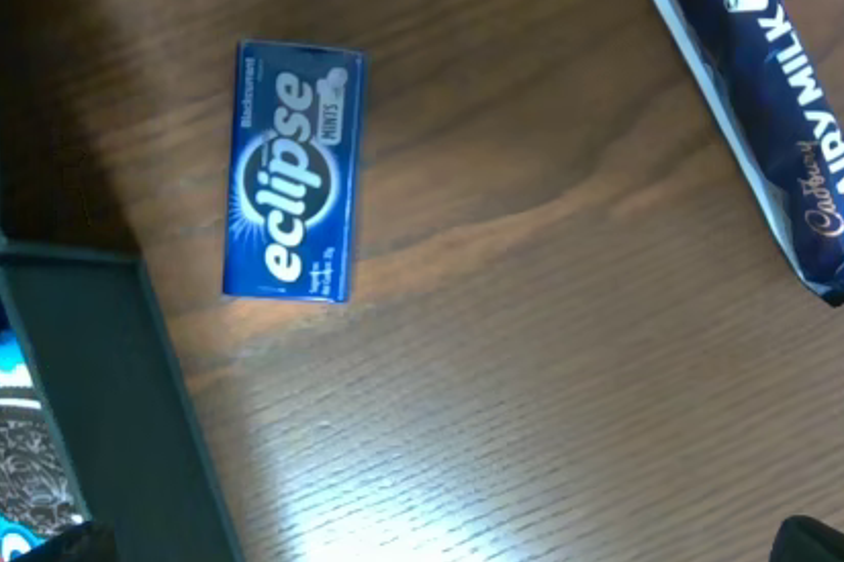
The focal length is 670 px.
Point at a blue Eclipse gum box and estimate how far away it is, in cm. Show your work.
Position in the image: (299, 105)
Edge pixels: (285, 297), (303, 46)
Apparent size = √((303 - 285)² + (297 - 46)²) = 252 px
True size ≈ 7.6 cm
Distance from the camera = focal length · true size / apparent size = 670 · 7.6 / 252 = 20.2 cm
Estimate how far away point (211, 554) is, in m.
0.209
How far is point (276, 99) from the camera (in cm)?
20.0
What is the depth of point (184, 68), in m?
0.219
